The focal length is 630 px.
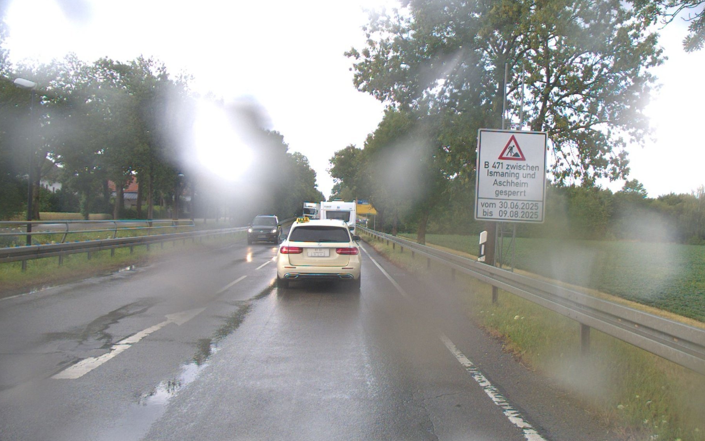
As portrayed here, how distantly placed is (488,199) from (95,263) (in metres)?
11.6

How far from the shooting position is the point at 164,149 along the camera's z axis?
4931cm

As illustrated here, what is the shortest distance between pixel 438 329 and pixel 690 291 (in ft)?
77.8

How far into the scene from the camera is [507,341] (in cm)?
783

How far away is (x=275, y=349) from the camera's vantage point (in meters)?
7.31

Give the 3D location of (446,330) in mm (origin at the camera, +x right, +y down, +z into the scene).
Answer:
(1302, 1439, 8652)

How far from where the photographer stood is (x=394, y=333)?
858cm

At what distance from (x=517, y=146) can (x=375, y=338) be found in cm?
1120

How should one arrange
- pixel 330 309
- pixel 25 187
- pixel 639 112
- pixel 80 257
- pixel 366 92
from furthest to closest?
pixel 25 187
pixel 366 92
pixel 639 112
pixel 80 257
pixel 330 309

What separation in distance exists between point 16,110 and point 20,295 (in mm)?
37216

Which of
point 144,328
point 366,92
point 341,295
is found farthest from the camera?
point 366,92

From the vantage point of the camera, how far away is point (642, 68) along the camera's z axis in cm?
2085

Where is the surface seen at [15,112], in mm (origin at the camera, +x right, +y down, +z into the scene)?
(-24116, -7368, 45386)

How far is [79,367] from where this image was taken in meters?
6.37

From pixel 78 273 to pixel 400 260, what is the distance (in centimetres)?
1031

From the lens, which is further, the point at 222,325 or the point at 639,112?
the point at 639,112

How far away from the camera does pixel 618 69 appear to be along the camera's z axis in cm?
1826

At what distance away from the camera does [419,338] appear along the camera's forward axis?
8.11 meters

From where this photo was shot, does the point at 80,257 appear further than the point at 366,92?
No

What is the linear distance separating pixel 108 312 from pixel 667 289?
2436 centimetres

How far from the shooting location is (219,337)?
26.6 feet

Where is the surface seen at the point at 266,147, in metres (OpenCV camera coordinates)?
(-9.74, -7.83, 71.36)
